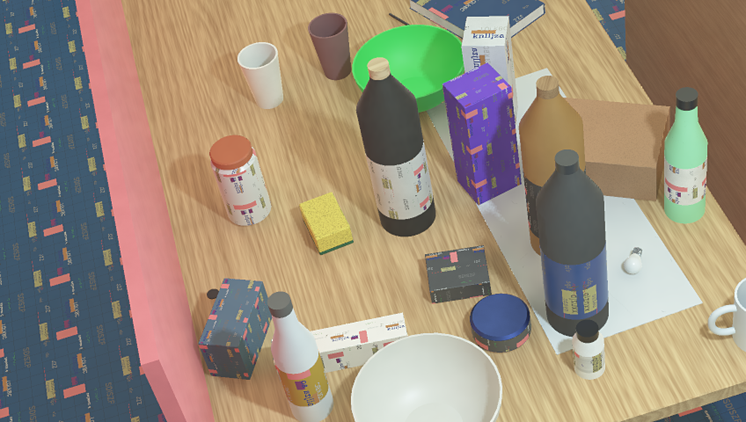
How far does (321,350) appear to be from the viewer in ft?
6.126

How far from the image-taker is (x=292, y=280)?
203.0 centimetres

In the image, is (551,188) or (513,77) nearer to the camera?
(551,188)

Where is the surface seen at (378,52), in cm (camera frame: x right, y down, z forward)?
(1.0, -27.3, 229.7)

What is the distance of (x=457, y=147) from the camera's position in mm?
2042

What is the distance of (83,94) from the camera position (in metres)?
3.587

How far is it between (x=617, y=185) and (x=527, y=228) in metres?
0.150

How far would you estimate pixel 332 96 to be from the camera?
230.8 centimetres

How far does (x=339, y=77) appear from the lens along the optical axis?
2.331m

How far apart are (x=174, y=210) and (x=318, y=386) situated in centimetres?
51.0

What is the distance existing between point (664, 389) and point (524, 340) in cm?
20.4

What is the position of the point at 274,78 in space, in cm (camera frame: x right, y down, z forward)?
(-16.6, -22.4, 226.7)

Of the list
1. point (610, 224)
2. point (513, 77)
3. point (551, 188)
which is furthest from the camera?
point (513, 77)

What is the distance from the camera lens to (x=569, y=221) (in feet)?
5.590

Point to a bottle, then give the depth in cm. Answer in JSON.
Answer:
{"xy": [573, 246], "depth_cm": 173.5}

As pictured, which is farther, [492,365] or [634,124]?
[634,124]

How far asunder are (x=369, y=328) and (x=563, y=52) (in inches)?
27.04

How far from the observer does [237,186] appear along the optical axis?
2.054m
